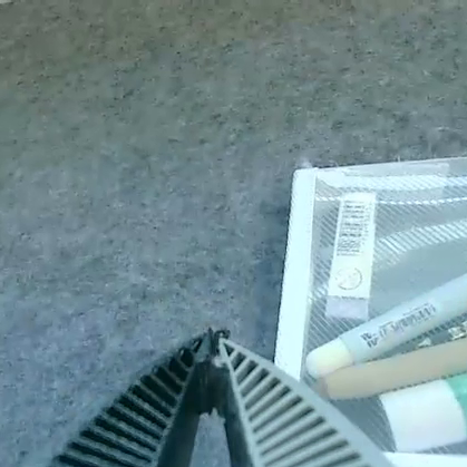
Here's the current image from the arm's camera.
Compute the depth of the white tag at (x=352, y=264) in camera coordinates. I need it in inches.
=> About 8.1 in
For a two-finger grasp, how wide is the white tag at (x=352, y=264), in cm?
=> About 1.8 cm
